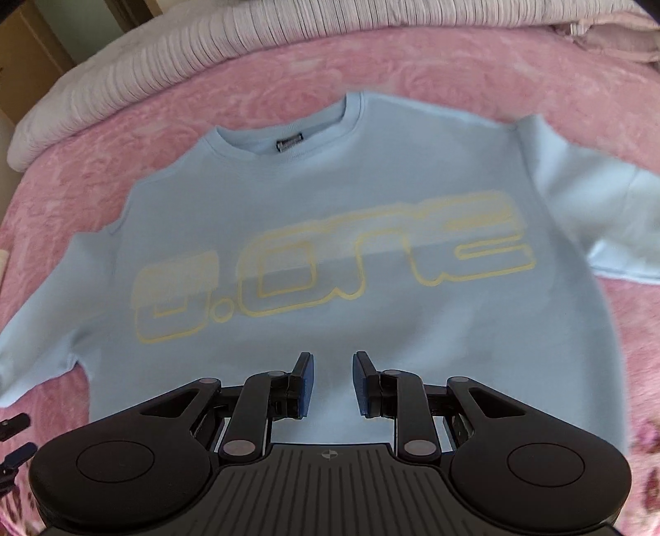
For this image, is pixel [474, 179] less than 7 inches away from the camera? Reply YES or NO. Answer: NO.
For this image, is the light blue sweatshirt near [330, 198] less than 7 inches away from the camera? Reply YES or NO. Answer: NO.
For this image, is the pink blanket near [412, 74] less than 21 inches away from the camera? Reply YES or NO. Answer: YES.
